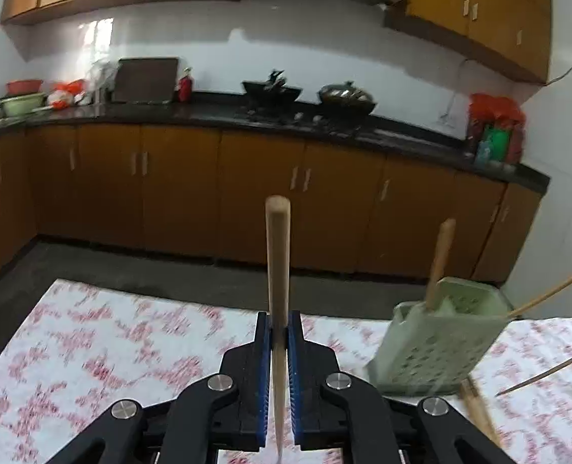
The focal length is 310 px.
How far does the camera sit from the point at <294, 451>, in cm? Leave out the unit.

25.4

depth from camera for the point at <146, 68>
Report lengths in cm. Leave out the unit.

157.4

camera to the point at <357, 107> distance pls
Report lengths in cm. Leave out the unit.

146.3

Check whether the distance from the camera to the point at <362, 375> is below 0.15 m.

No

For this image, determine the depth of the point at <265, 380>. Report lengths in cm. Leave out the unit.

8.2

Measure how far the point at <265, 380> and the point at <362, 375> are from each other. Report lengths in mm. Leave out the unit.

326

